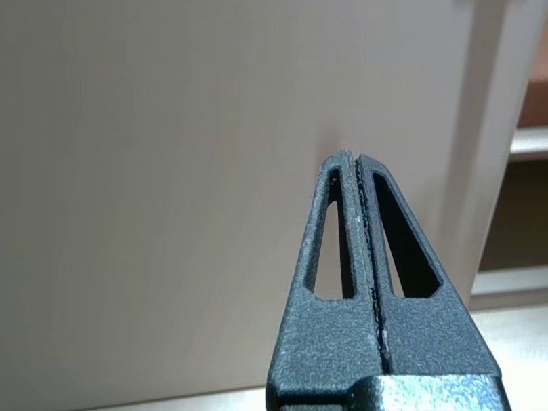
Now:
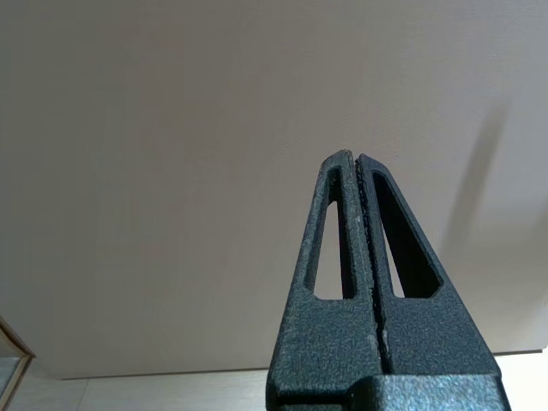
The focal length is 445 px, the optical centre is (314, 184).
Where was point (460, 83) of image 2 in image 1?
[282, 109]
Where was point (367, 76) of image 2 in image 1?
[187, 107]
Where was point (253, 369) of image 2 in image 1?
[155, 400]
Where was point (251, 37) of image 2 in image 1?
[58, 76]
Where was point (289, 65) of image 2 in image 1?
[104, 101]
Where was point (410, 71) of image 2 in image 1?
[228, 101]
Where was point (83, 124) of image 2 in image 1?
out of view
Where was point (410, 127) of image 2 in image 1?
[245, 154]
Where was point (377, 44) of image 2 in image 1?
[188, 77]
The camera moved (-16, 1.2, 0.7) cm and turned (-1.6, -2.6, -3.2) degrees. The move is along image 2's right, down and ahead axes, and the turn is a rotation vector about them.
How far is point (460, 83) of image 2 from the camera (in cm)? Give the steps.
In image 1: (282, 109)
Lens distortion: small
With the camera's turn undone = (282, 109) rotated by (1.6, 2.6, 3.2) degrees = (307, 95)
Disparity in x = 307 - 460 = -153 px
Pixels from centre = 307 - 314 = -7 px
Depth = (focal length × move right - pixels from centre × move ahead) / disparity = (445 × (-16) - (-7) × 0.7) / (-153) = (-7120 - (-4.9)) / (-153) = -7115.1 / (-153) = 46.5 cm
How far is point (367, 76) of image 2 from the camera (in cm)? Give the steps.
In image 1: (187, 107)
Lens distortion: small
With the camera's turn undone = (187, 107) rotated by (1.6, 2.6, 3.2) degrees = (213, 89)
Disparity in x = 213 - 367 = -154 px
Pixels from centre = 213 - 314 = -101 px
Depth = (focal length × move right - pixels from centre × move ahead) / disparity = (445 × (-16) - (-101) × 0.7) / (-154) = (-7120 - (-70.7)) / (-154) = -7049.3 / (-154) = 45.8 cm
